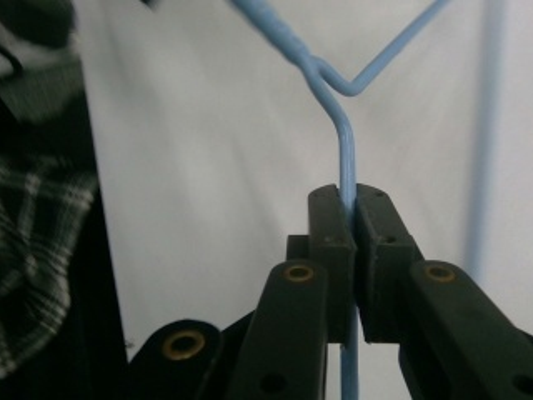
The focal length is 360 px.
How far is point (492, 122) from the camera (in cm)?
19.5
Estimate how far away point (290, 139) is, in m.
0.188
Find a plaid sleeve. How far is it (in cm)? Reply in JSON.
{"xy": [25, 197], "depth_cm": 21.0}
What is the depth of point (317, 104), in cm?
19.7
